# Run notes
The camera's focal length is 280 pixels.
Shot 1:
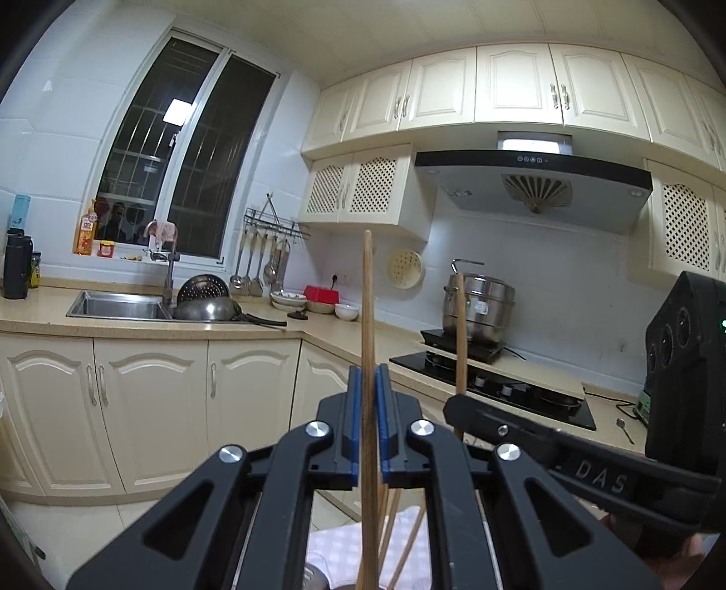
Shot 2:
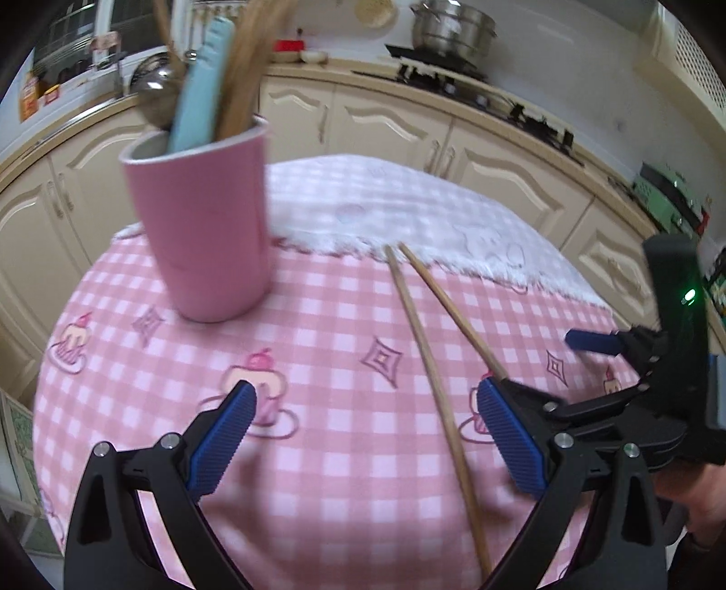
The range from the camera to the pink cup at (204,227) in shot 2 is 0.112 metres.
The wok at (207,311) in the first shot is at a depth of 0.978 metres.
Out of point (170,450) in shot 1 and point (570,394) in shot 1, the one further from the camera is point (170,450) in shot 1.
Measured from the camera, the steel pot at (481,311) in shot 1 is 0.936 metres away.
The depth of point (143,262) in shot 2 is 0.176 metres.
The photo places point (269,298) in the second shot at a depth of 0.179 metres.
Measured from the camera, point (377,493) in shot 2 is 0.115 metres away.
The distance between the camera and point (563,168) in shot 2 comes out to 0.479 metres.
